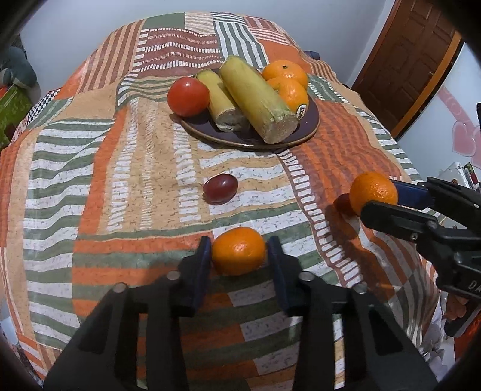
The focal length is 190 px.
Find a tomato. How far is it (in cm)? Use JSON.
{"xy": [188, 96], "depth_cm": 16.1}
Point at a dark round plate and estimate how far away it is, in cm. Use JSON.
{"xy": [201, 125], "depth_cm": 18.2}
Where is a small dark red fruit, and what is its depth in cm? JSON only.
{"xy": [221, 188], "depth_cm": 13.8}
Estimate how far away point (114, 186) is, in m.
0.14
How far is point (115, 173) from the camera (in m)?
0.15
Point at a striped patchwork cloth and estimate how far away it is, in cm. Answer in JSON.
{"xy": [102, 204], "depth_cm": 13.1}
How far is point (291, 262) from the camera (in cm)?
9.1
